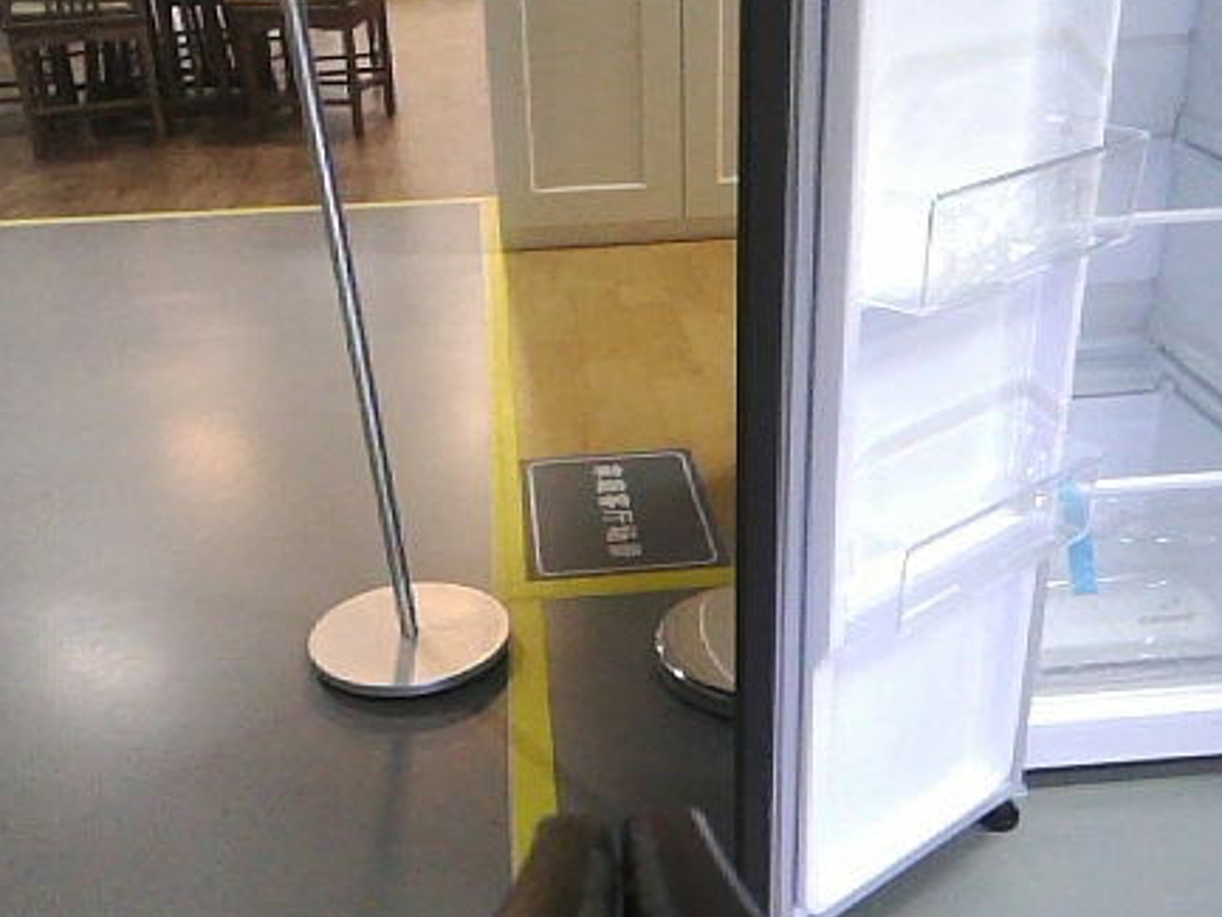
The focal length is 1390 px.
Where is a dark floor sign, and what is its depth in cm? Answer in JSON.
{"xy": [605, 514], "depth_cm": 223.6}
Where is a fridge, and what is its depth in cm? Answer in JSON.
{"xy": [1093, 204], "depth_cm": 109.8}
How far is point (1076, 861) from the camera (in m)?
1.487
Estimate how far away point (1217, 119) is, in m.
1.593
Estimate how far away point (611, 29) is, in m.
3.545
